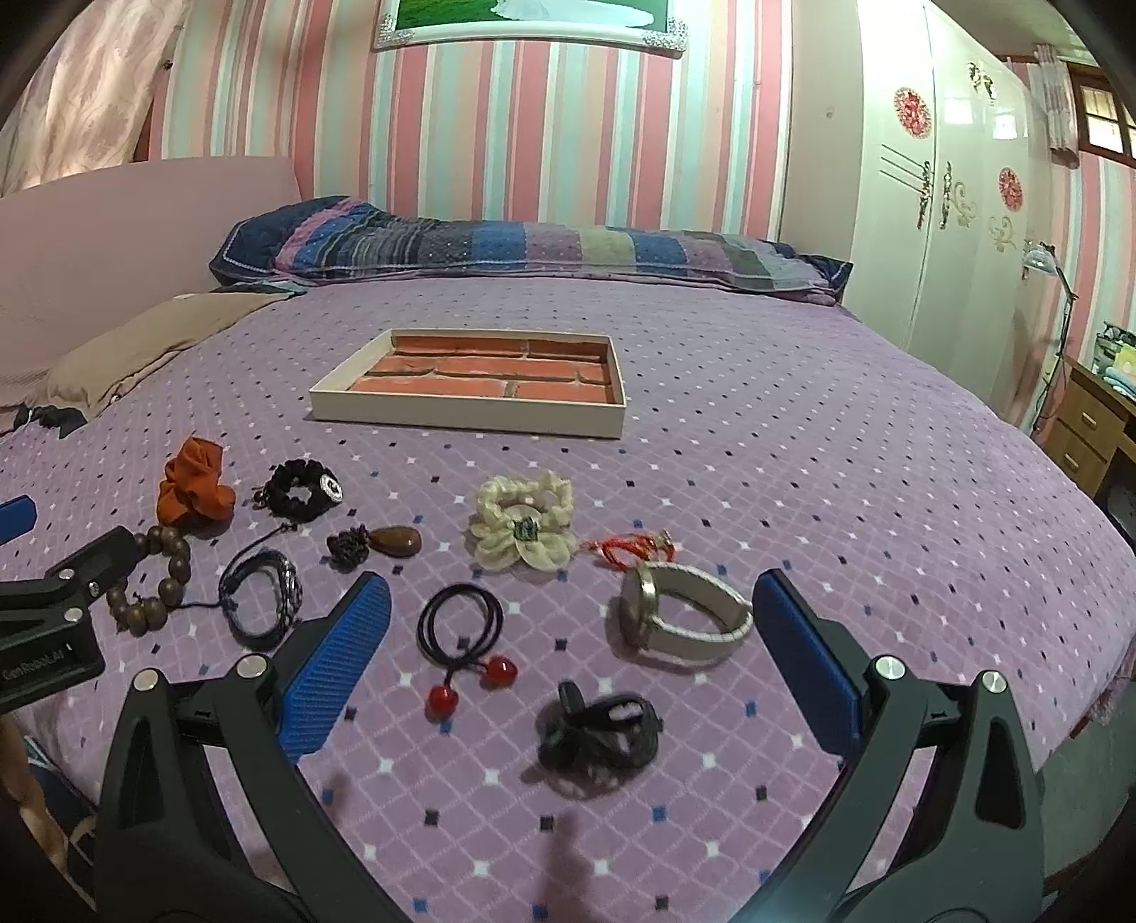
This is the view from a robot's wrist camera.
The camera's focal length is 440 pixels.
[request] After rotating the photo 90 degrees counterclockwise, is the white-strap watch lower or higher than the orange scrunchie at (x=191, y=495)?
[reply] Higher.
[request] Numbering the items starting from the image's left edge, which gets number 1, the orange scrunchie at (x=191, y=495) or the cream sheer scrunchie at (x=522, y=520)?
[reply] The orange scrunchie.
